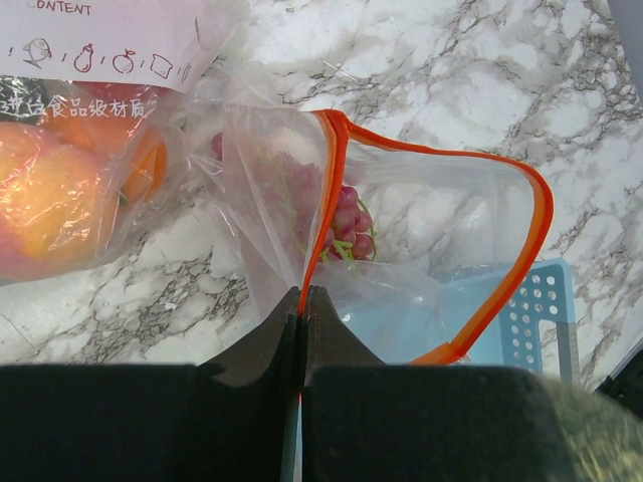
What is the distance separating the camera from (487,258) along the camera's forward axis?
17.08 inches

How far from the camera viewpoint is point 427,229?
410mm

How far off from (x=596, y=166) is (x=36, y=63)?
58.7 centimetres

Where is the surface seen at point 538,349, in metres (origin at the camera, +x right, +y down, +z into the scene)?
(0.224, 0.109, 0.412)

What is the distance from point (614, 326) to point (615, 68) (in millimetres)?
346

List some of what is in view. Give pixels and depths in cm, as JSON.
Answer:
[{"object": "zip-top bag", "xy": [432, 222], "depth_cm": 41.2}, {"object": "orange fruit", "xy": [142, 166], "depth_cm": 23.8}]

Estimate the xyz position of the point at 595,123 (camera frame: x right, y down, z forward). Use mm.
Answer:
(350, -160, 504)

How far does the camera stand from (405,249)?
15.76 inches

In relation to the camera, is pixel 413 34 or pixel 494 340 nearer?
pixel 413 34

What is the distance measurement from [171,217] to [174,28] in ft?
0.49

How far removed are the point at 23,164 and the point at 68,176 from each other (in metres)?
0.02

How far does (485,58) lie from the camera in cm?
43.3

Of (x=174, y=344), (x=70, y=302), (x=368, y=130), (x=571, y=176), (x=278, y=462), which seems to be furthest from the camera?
(x=571, y=176)

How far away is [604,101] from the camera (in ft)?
1.67

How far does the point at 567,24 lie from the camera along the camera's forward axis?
18.91 inches

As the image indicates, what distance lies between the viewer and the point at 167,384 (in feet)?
0.11

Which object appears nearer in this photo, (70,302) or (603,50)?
(70,302)

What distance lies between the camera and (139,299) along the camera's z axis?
30.7cm
